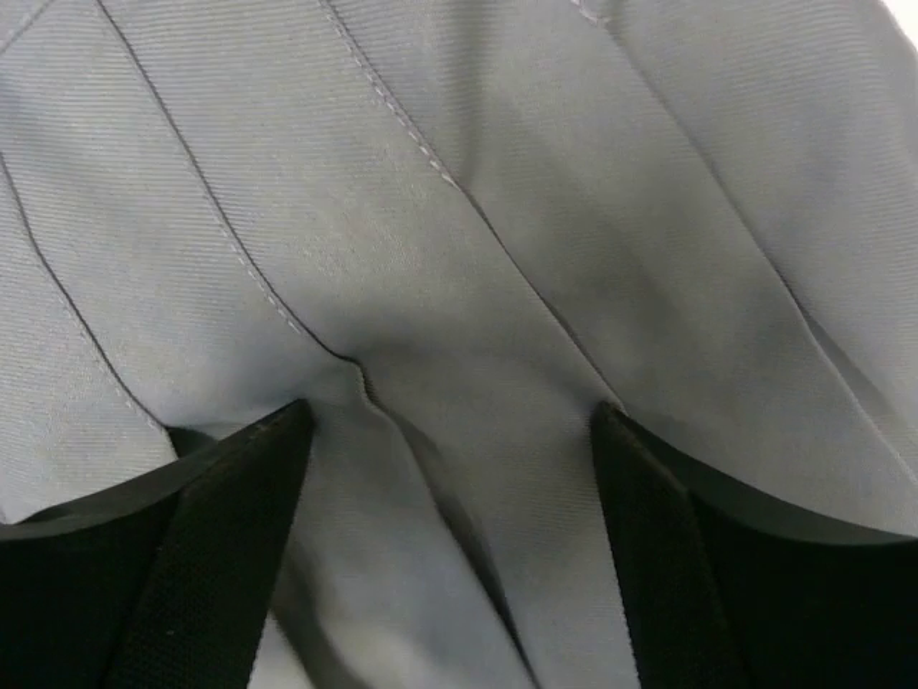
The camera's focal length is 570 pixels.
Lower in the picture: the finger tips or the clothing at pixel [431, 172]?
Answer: the finger tips
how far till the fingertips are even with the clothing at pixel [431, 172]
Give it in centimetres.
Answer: 3.2 cm
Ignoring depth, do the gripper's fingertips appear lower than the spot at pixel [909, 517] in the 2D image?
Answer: no
